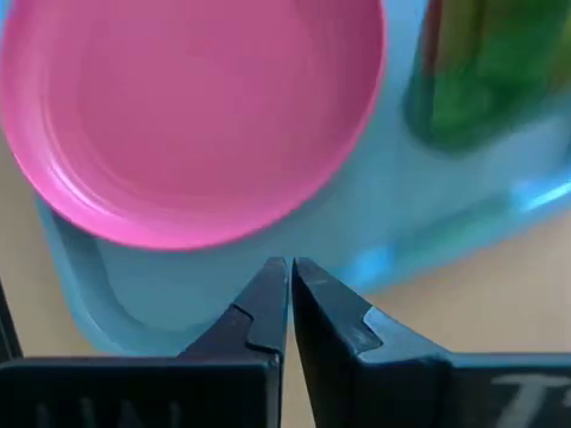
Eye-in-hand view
Question: Depth ordering question: the surface at (x=504, y=378) in front of the surface at (x=71, y=42) relative to the camera?
Answer: Yes

Question: Looking at this photo, what's the depth of the surface at (x=30, y=205)?
Answer: 10.5in

Question: Would you say the surface at (x=81, y=207) sits under 4in away from the camera?
Answer: No

Question: Estimate the distance that separates the surface at (x=30, y=205) and the surface at (x=504, y=378).
Answer: 12.2in

Question: Find the depth of the surface at (x=499, y=165).
Answer: 9.3in

Question: What depth would a depth sensor at the camera report for the surface at (x=338, y=187)?
Answer: 9.6in

Question: From the camera, how far is the surface at (x=125, y=263)?
Answer: 9.9in

